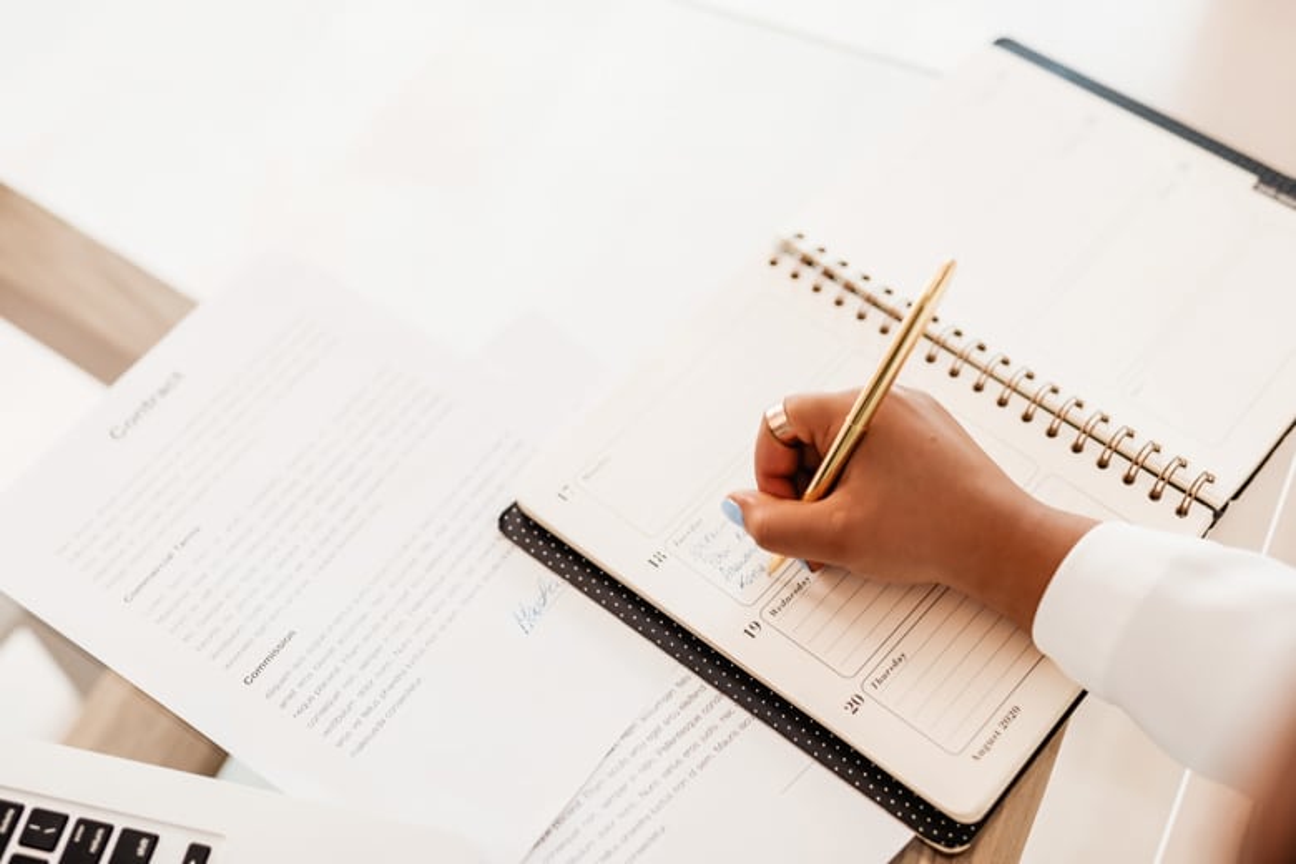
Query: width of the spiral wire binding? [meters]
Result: 0.015 m
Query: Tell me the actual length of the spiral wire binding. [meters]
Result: 0.195 m
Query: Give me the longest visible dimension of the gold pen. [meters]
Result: 0.125 m
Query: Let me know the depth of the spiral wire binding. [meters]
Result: 0.755 m
